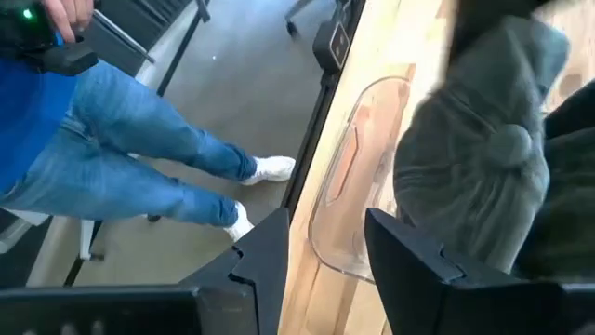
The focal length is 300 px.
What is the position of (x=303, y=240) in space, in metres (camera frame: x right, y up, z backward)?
(0.003, -0.085, -0.349)

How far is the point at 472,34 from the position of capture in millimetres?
161

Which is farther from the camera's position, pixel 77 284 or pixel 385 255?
pixel 77 284

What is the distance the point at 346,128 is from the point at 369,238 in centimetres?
29.4

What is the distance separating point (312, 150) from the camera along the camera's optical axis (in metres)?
0.389

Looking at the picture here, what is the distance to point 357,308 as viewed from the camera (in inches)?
11.98

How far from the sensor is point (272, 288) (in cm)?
7.2

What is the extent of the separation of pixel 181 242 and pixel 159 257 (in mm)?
144

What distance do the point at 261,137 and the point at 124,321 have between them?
57.89 inches

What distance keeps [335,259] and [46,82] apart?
0.593m

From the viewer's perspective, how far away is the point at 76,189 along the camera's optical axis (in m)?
0.699

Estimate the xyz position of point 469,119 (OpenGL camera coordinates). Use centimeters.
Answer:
(9.3, 2.6, -16.5)

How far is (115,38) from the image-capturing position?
6.073 feet

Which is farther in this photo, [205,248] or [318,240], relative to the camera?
[205,248]

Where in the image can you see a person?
[111,140]

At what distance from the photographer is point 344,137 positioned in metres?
0.378

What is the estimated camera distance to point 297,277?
0.336m

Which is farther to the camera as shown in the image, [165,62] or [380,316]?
[165,62]
